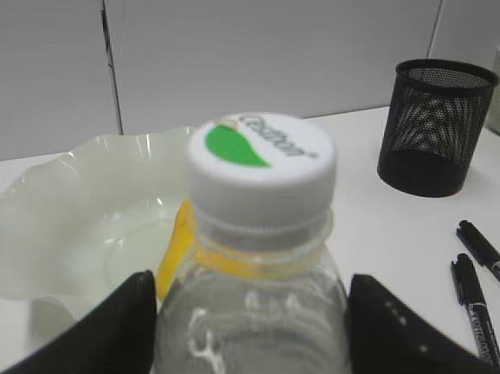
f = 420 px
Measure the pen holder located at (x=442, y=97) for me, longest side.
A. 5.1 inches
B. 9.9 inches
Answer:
A. 5.1 inches
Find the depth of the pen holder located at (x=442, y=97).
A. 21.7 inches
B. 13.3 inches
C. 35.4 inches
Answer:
B. 13.3 inches
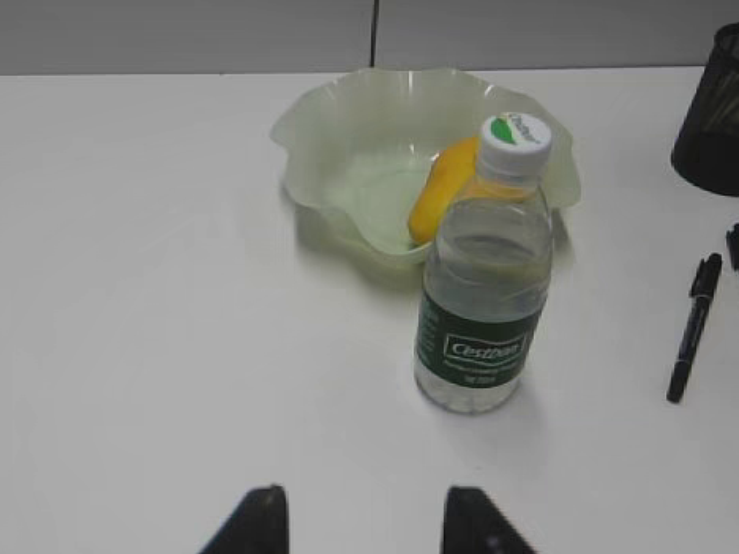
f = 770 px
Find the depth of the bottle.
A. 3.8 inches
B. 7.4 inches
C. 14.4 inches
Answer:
C. 14.4 inches
